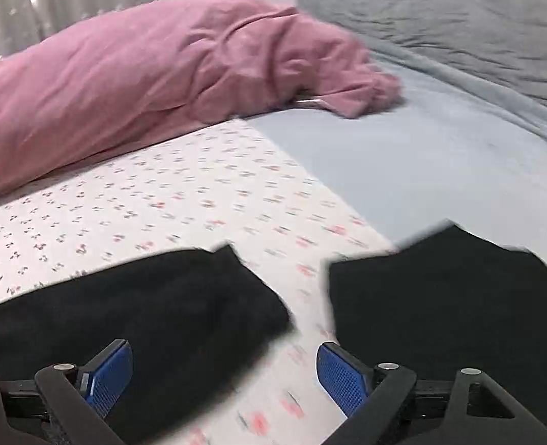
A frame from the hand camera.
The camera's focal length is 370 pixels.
farther object (pixel (122, 326) | pixel (515, 55)) = Pixel (515, 55).
depth to pixel (448, 141) = 54.0 cm.
spatial distance pixel (448, 141) to pixel (70, 284) = 54.2 cm.
pixel (228, 325) depth estimate = 25.9 cm.
far object pixel (535, 307) vs pixel (70, 284) = Pixel (70, 284).
viewer distance to pixel (229, 267) = 30.9 cm.
